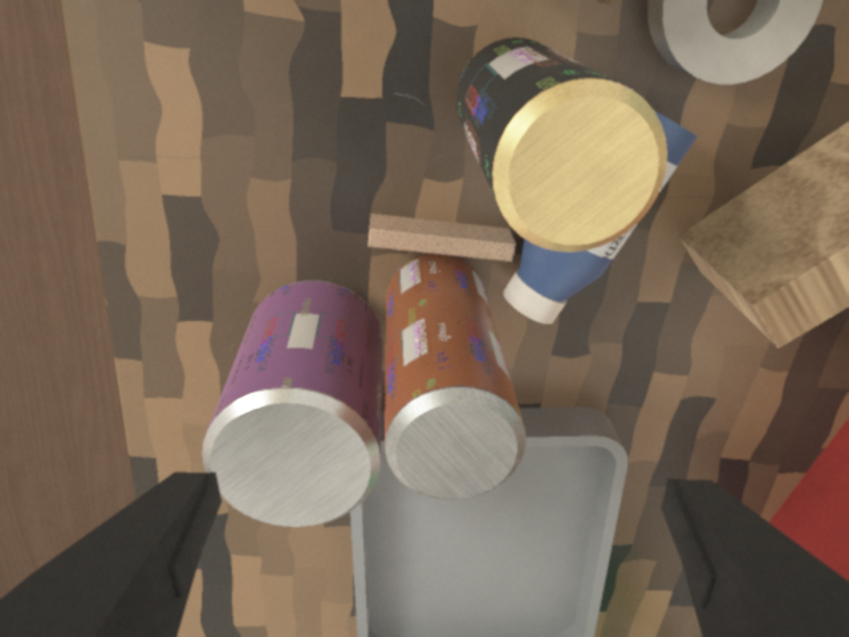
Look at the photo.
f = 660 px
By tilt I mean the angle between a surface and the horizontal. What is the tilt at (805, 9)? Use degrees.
0
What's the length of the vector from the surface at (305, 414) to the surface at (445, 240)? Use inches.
4.4
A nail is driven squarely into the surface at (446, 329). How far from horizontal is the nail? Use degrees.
0
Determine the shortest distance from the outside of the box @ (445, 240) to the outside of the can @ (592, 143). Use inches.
1.5
